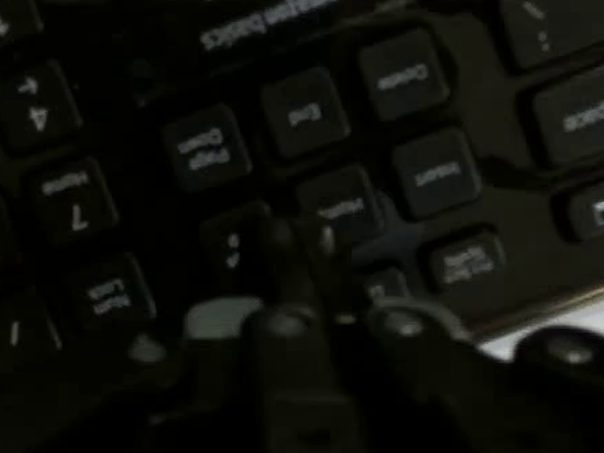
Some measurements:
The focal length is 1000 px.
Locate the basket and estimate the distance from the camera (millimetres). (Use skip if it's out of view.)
skip
